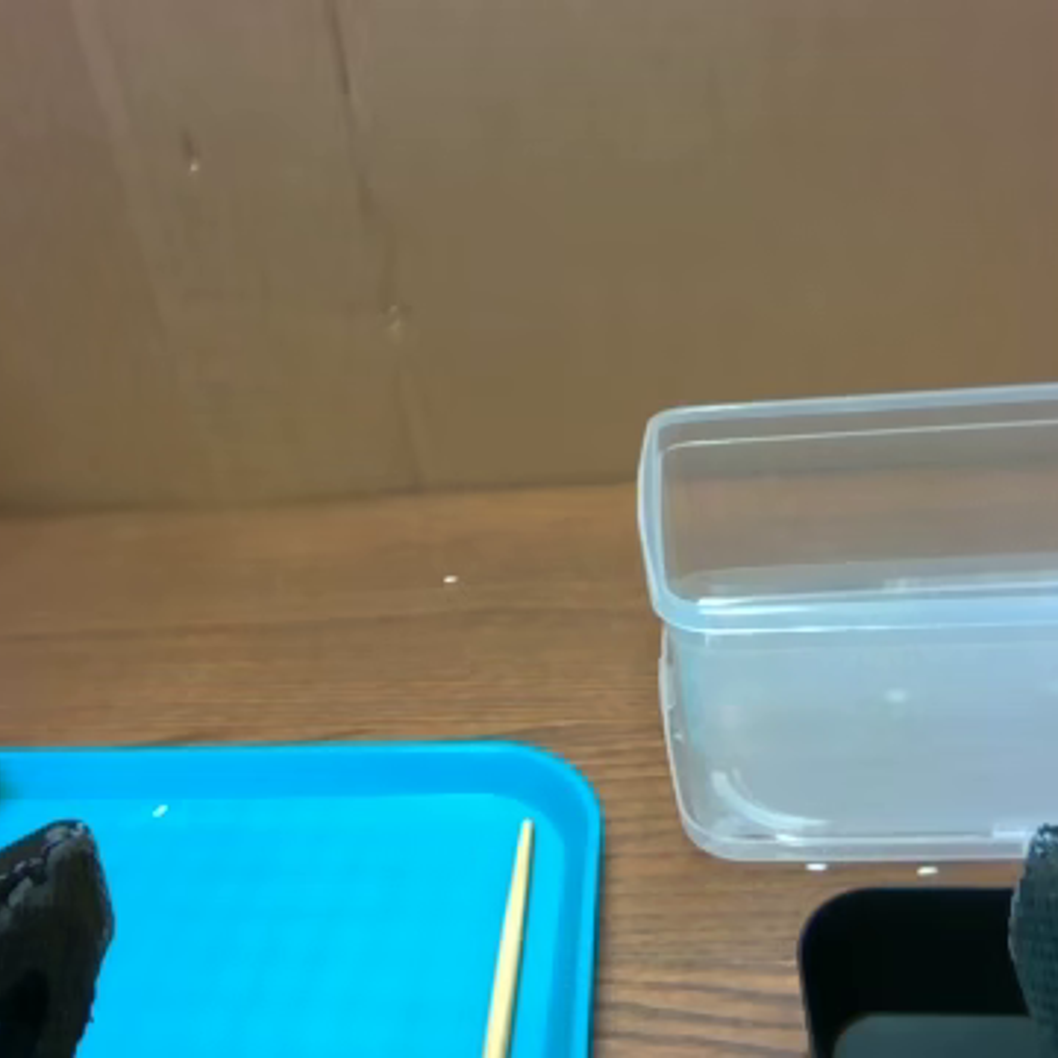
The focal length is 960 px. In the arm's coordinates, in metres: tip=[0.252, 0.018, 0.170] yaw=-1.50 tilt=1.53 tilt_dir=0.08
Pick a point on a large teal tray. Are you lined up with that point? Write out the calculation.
Large teal tray: pixel (307, 862)
Spot straight below the gripper: below the image
Gap right in the image ≈ -0.112 m
Gap up in the image ≈ 0.189 m
Image right, in the arm's axes = (cos(yaw), sin(yaw)) = (cos(-1.50), sin(-1.50)) = (0.071, -0.997)
Image up, in the arm's axes = (-sin(yaw), cos(yaw)) = (0.997, 0.071)
Move = gap right × image right + gap up × image up = -0.112 × (0.071, -0.997) + 0.189 × (0.997, 0.071) = (0.180, 0.125) m
Goal = tip + move = (0.252, 0.018) + (0.180, 0.125) = (0.432, 0.143) m
Length of the move = √(0.180² + 0.125²) = 0.219 m
Lined up (within 0.02 m)? 0.219 ≥ 0.02, so no
